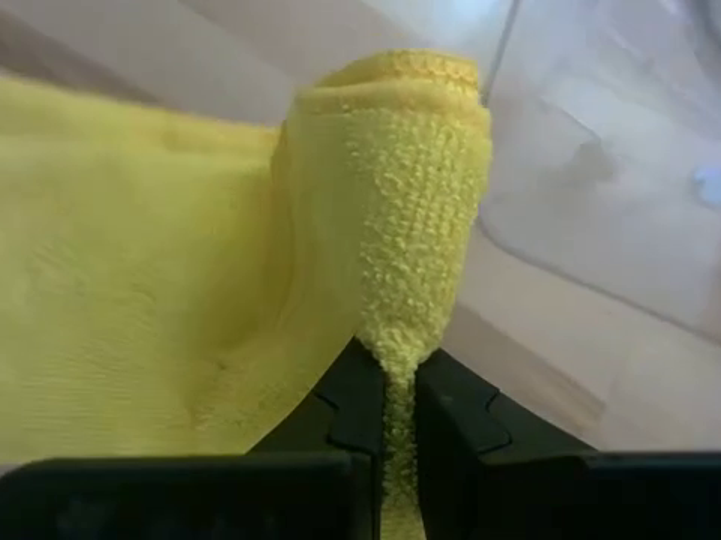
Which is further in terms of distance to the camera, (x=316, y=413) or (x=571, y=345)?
(x=571, y=345)

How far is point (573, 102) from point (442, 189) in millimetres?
132

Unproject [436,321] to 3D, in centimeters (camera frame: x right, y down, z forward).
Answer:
(1.3, 0.9, 8.7)

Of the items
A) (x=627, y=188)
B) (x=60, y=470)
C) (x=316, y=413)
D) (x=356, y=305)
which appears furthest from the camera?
(x=627, y=188)

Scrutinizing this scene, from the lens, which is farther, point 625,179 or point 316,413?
point 625,179

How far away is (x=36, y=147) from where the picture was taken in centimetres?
13.8

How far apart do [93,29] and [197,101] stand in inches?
1.58

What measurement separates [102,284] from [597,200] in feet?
0.558

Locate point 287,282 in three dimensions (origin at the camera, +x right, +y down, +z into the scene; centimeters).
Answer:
(-1.9, 0.3, 13.1)

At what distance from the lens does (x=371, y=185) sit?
88 millimetres

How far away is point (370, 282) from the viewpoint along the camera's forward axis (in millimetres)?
87

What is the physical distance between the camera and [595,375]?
0.171 metres

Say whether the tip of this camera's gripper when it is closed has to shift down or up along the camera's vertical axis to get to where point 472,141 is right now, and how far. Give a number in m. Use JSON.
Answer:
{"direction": "up", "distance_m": 0.042}

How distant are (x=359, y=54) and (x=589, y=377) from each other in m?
0.140

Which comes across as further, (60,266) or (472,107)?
(60,266)

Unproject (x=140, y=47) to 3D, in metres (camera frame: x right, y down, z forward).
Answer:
(-0.072, -0.073, 0.158)

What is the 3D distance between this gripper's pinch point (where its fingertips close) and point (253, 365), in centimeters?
4.2

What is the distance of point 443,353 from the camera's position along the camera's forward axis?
3.56 inches

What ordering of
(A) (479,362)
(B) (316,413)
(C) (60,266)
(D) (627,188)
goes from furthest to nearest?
(D) (627,188) → (A) (479,362) → (C) (60,266) → (B) (316,413)

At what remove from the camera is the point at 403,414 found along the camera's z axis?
8.3 cm

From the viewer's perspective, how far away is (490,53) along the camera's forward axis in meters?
0.185

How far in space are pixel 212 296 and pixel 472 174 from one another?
0.081m

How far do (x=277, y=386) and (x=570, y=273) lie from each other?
4.54 inches

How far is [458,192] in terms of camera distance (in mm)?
88

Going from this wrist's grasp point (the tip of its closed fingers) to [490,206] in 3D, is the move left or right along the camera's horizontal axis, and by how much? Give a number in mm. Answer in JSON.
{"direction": "right", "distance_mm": 36}

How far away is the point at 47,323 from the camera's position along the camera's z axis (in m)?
0.128

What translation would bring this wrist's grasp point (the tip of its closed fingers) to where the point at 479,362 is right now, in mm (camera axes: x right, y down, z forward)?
(30, 12, 54)
